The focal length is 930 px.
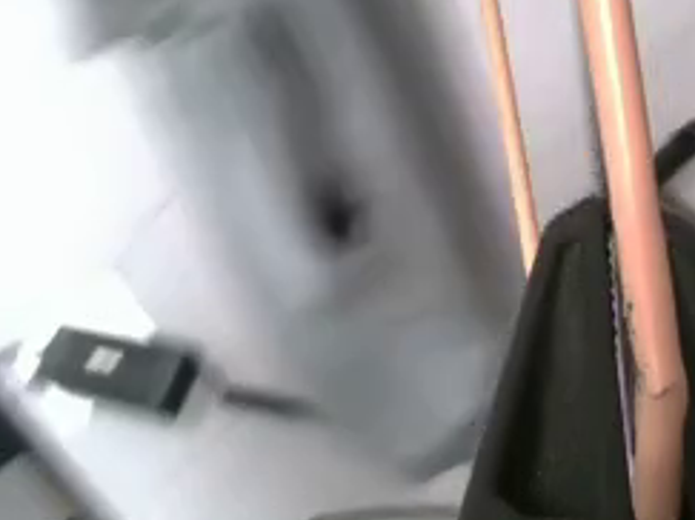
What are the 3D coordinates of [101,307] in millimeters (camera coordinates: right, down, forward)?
(-349, 68, 1438)

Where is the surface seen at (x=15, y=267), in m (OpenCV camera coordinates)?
(-0.489, 0.010, 1.512)

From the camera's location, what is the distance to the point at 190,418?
1318 mm

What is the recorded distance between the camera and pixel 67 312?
144.8 centimetres

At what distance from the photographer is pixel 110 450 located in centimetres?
132.2

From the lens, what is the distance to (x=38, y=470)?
0.509 m

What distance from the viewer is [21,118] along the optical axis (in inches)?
65.46

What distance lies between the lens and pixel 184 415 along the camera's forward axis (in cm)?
132.2

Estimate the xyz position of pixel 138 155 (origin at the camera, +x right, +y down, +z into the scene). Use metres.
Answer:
(-0.325, -0.167, 1.565)

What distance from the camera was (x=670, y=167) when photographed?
128.2cm

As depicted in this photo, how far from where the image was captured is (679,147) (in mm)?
1285

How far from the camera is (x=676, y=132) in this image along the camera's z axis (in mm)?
1295
